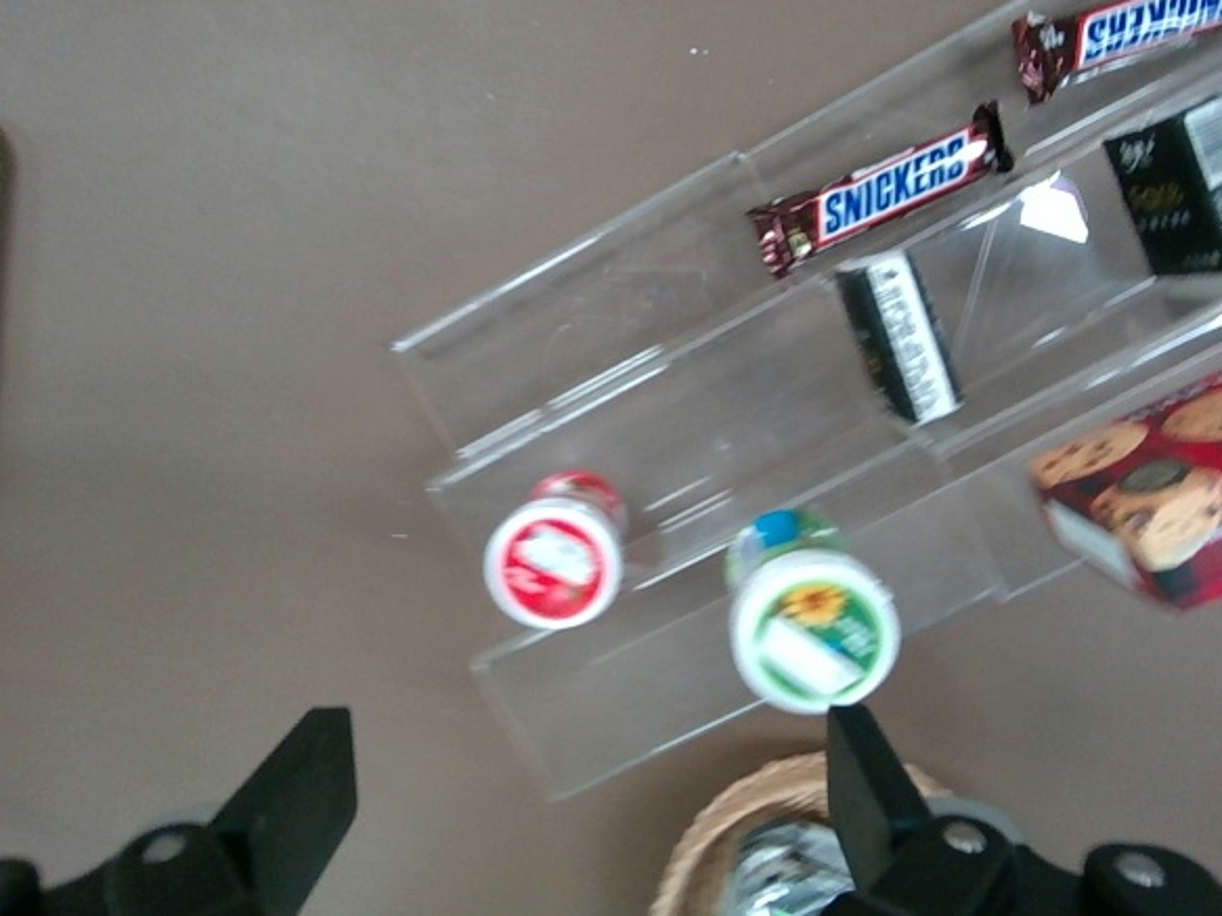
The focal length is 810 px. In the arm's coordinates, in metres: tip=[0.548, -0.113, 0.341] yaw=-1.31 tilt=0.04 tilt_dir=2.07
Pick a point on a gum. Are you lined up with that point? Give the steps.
Gum: pixel (812, 623)
Going straight down, the gripper lands at: (654, 442)
Error right in the picture ~ 0.061 m
Error up in the picture ~ -0.029 m
Picture right, in the arm's axes = (cos(yaw), sin(yaw)) = (cos(-1.31), sin(-1.31)) = (0.258, -0.966)
Picture up, in the arm's axes = (-sin(yaw), cos(yaw)) = (0.966, 0.258)
Move = error right * picture right + error up * picture up = 0.061 * (0.258, -0.966) + (-0.029) * (0.966, 0.258) = (-0.012, -0.066) m
Target = tip + move = (0.548, -0.113) + (-0.012, -0.066) = (0.536, -0.179) m
Length of the move = sqrt((-0.012)**2 + (-0.066)**2) = 0.067 m
Lined up (within 0.02 m)? 0.067 >= 0.02, so no
